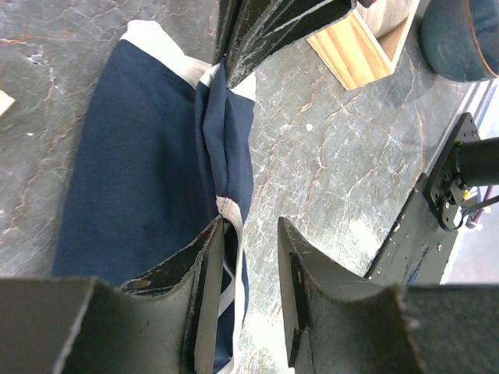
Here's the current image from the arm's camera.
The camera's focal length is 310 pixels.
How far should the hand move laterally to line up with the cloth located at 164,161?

left: 5.2 centimetres

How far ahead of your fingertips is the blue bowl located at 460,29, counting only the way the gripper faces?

28.2 centimetres

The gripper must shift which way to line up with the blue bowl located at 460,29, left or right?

right

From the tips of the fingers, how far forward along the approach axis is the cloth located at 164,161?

4.8 centimetres

